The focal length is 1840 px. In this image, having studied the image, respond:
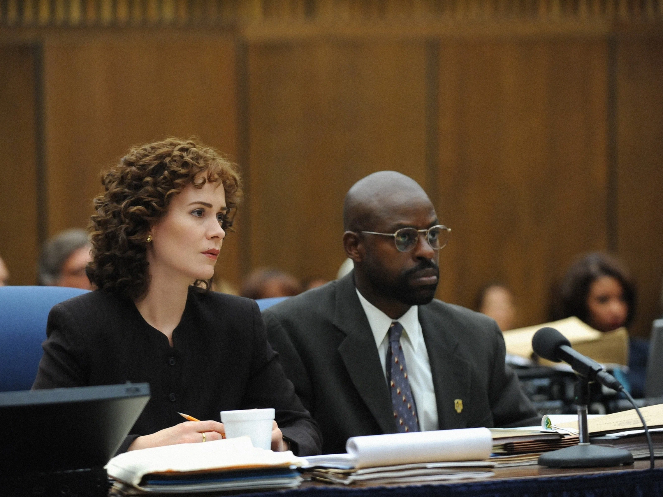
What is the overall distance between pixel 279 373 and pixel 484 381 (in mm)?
771

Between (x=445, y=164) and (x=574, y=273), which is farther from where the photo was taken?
(x=445, y=164)

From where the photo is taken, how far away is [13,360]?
176 inches

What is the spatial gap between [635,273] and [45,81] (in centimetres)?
428

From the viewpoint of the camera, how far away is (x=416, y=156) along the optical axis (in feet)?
40.9

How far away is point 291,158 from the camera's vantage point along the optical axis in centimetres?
1237

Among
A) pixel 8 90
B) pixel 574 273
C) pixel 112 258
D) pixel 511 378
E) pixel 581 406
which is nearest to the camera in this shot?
pixel 581 406

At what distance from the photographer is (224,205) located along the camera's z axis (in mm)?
4443

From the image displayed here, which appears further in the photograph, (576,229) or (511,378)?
(576,229)

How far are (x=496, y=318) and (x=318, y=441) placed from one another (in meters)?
7.20

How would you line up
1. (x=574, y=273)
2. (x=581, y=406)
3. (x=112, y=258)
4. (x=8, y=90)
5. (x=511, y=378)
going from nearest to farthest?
(x=581, y=406) → (x=112, y=258) → (x=511, y=378) → (x=574, y=273) → (x=8, y=90)

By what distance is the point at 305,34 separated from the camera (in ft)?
40.2

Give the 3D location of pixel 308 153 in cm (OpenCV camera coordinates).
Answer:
(-15, -64, 1238)

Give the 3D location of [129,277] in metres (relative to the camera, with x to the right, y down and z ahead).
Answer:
(-0.48, 0.07, 4.35)

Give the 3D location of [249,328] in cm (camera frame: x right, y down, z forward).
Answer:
(-20, 20, 460)

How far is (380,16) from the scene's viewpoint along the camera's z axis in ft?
40.7

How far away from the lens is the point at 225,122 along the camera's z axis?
12151 millimetres

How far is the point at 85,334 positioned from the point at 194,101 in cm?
800

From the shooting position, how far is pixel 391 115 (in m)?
12.4

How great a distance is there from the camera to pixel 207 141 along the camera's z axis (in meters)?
12.1

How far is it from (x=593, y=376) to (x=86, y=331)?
1.24m

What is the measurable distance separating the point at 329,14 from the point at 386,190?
7174 millimetres

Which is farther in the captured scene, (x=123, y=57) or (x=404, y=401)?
(x=123, y=57)
